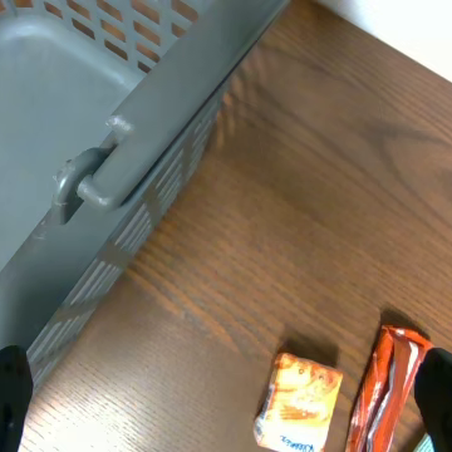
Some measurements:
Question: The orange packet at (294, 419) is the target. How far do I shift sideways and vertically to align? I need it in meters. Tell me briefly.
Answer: Just 0.059 meters right and 0.207 meters down.

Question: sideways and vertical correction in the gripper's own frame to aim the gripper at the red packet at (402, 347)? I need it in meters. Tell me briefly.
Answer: The gripper should go 0.156 meters right and 0.173 meters down.

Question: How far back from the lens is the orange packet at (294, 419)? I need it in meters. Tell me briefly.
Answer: Roughly 0.321 meters from the viewpoint.

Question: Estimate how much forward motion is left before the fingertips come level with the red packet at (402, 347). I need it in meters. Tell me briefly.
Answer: The red packet at (402, 347) is 0.196 meters ahead.

